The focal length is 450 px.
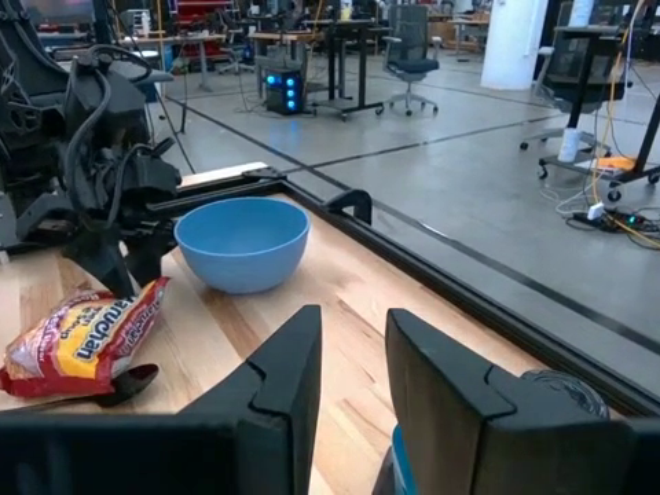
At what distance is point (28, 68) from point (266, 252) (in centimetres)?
32.3

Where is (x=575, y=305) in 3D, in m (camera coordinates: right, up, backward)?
(1.080, -0.258, -2.003)

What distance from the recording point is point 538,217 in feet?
9.228

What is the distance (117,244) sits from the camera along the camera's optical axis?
42.1 centimetres

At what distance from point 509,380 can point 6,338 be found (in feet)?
1.674

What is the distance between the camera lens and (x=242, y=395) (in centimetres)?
6.3

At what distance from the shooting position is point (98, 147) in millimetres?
419

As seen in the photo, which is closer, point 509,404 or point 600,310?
point 509,404

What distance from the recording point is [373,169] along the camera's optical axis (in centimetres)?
358.4

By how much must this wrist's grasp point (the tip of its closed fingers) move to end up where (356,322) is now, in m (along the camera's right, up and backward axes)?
(0.020, -0.057, -0.350)

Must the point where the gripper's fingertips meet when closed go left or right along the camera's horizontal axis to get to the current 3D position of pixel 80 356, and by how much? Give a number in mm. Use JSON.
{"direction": "left", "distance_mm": 204}

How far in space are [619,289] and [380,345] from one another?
213.7 centimetres

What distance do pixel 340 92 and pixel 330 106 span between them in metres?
0.362

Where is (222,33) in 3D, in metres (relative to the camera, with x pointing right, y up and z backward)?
(-1.319, 2.604, -5.403)

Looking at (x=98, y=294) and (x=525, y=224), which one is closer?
(x=98, y=294)

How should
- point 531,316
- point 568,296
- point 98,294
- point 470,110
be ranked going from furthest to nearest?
point 470,110 → point 568,296 → point 531,316 → point 98,294

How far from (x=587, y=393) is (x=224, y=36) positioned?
5992mm

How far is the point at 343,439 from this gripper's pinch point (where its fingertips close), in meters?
0.258

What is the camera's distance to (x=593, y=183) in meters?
3.080

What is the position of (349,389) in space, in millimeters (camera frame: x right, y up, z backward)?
(16, -120, -379)

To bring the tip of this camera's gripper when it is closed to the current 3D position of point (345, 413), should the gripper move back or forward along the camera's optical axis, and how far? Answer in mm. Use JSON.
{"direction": "forward", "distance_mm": 247}

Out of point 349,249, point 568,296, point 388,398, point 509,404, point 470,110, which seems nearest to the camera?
point 509,404

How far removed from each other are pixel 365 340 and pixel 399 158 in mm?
3538

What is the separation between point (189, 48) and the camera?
5.858 metres

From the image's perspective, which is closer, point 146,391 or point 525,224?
point 146,391

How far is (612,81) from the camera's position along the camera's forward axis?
294.6cm

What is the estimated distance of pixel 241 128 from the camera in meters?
4.730
